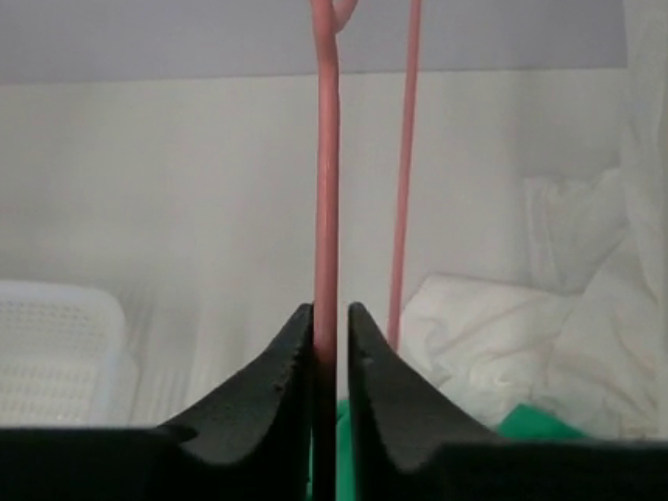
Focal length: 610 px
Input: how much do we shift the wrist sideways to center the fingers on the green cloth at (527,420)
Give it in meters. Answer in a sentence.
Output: The TCP must translate sideways to align with the green cloth at (527,420), by 0.132 m right.
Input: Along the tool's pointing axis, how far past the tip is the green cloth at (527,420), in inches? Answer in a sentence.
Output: Ignoring sideways offset, the green cloth at (527,420) is ahead of the fingertips along the gripper's axis by 3.5 in.
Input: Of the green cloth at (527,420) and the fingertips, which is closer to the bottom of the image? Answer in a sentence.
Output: The green cloth at (527,420) is nearer the bottom of the image than the fingertips.
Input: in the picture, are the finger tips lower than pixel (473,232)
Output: Yes.
